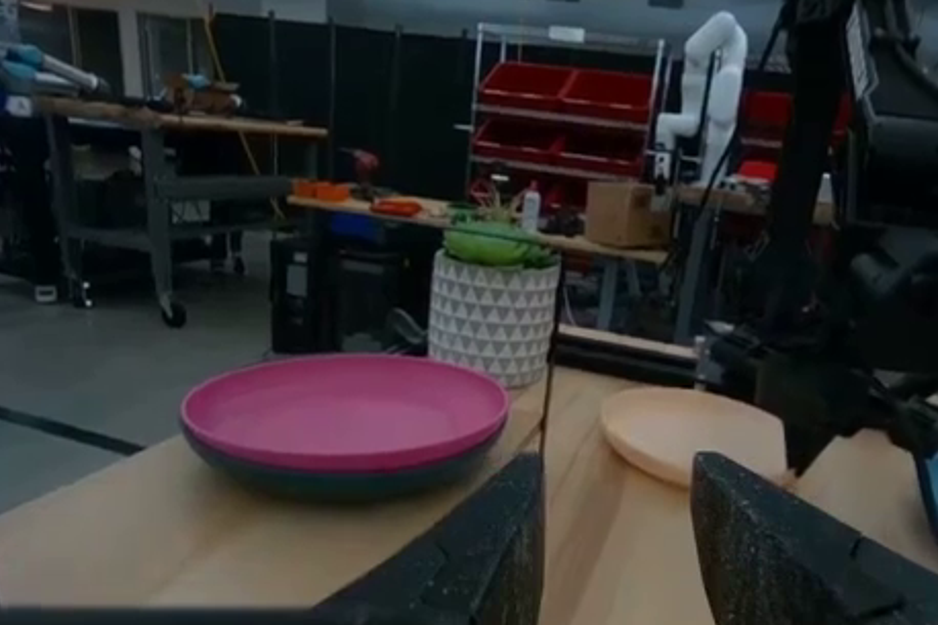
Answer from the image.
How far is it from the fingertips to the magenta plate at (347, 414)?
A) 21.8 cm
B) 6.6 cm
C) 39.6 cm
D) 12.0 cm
C
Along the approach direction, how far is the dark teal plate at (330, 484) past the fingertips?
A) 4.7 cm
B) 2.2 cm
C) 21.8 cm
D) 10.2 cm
C
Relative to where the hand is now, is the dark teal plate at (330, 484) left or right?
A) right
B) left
B
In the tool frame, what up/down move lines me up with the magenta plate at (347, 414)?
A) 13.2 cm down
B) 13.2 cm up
A
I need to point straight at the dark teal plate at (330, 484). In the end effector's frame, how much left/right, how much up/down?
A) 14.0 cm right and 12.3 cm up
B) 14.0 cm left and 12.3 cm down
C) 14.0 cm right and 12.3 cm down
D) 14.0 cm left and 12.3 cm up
B
